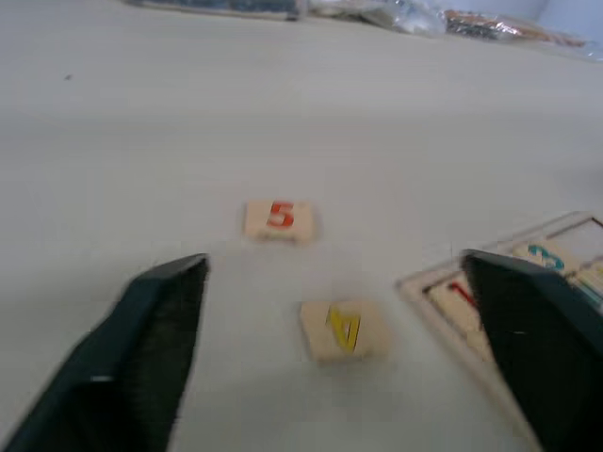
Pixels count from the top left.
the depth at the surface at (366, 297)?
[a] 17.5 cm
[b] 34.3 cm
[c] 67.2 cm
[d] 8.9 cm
[a] 17.5 cm
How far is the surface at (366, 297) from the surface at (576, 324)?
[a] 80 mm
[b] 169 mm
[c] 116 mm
[c] 116 mm
